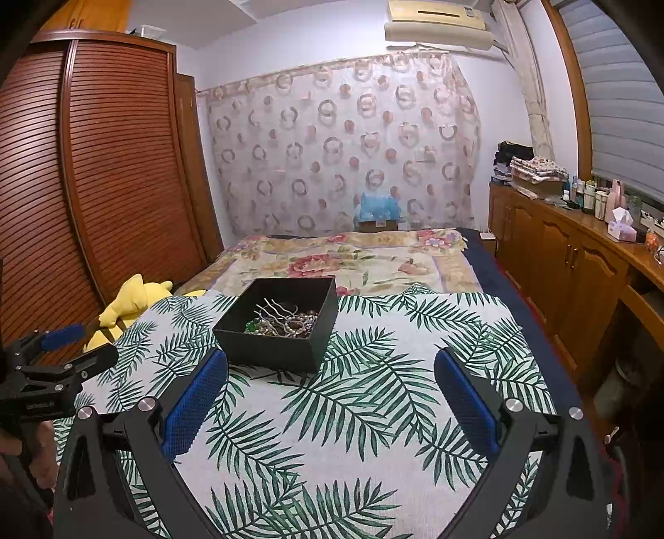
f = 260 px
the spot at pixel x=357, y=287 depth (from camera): 39.4 inches
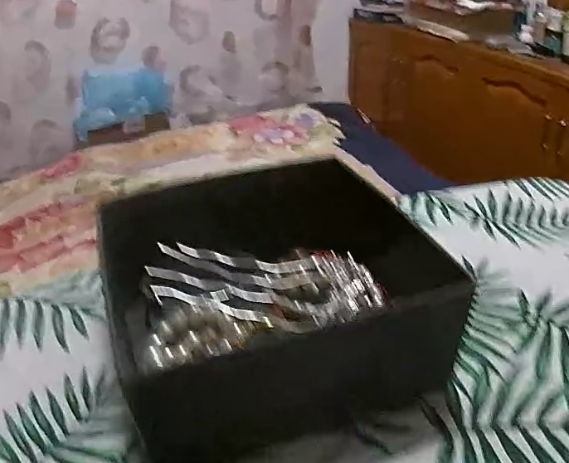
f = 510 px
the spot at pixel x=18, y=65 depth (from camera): 66.5 inches
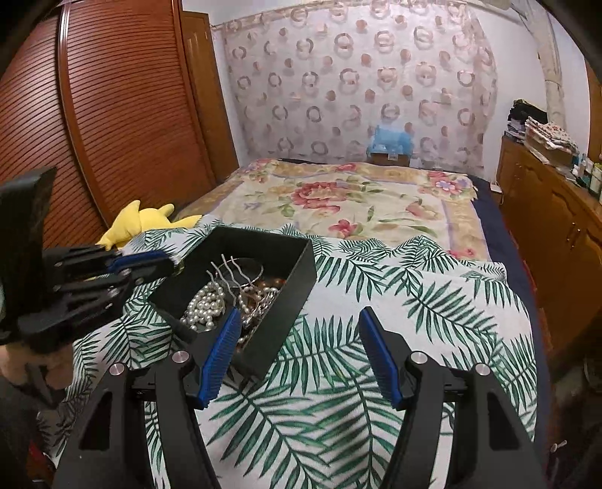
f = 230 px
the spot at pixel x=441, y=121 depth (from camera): 53.0 inches
